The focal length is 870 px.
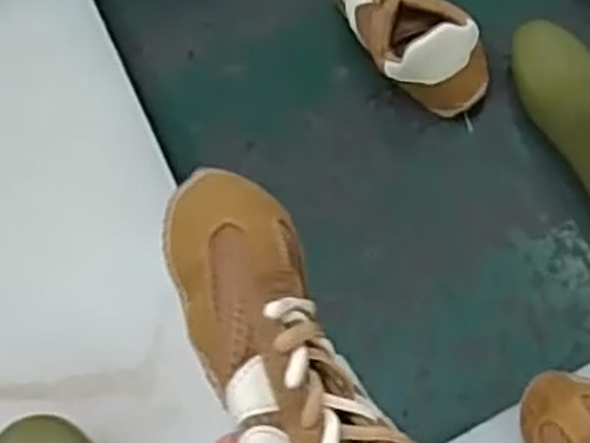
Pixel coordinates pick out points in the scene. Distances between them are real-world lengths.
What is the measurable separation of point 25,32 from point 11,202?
211 millimetres

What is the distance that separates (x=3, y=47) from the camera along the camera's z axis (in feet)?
2.765

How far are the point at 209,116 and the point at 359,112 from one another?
13.3 centimetres

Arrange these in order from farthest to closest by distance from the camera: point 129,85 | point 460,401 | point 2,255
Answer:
point 129,85 → point 2,255 → point 460,401

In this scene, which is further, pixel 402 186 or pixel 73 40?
pixel 73 40

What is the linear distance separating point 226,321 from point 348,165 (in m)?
0.433

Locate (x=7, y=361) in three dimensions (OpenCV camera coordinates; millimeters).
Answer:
(-196, 95, 653)

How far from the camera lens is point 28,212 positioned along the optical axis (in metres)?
0.723

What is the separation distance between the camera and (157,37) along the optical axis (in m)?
0.868

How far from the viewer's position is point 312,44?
0.825 meters

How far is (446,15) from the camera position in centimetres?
73.3

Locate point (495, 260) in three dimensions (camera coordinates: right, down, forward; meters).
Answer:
(0.156, 0.031, 0.672)

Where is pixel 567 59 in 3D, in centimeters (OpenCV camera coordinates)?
(22.4, -13.3, 69.3)

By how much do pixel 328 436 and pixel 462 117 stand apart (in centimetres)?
48.0

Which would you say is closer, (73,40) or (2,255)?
(2,255)

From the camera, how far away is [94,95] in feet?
2.648

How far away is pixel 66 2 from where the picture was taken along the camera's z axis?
88.9 cm

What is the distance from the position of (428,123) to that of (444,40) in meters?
0.078

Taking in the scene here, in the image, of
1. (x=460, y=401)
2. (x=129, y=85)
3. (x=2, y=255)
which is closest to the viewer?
(x=460, y=401)

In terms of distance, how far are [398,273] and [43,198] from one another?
0.288 meters

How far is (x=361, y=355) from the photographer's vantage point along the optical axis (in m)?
0.629

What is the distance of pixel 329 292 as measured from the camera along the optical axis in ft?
2.210

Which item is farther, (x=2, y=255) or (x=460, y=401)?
(x=2, y=255)
